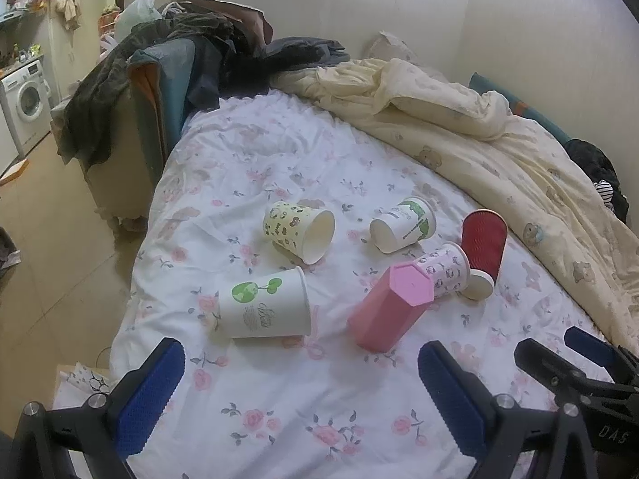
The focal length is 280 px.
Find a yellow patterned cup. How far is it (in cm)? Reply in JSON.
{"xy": [299, 230], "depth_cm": 31.3}
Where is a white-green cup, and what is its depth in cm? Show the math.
Location: (404, 224)
Edges: (394, 206), (410, 245)
Apparent span = √((410 - 394)² + (245 - 206)²) = 42 px
Physical span ≈ 5.8 cm
Depth = focal length · physical span / apparent span = 280 · 5.8 / 42 = 38.7 cm
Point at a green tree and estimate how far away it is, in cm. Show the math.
Location: (245, 293)
Edges: (232, 295), (280, 284)
Apparent span = √((280 - 232)² + (295 - 284)²) = 49 px
Physical span ≈ 4.6 cm
Depth = focal length · physical span / apparent span = 280 · 4.6 / 49 = 26.3 cm
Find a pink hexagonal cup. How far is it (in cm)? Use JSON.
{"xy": [388, 309], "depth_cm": 24.3}
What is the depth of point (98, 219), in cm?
98.7
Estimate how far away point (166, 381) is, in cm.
8.8
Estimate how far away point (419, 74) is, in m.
0.544
